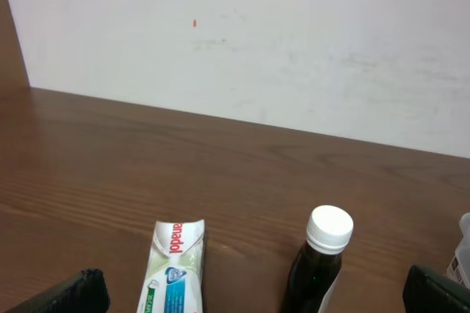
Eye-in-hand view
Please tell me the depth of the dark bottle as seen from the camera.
22.0 centimeters

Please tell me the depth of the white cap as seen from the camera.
21.3 centimeters

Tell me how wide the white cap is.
2.8 centimeters

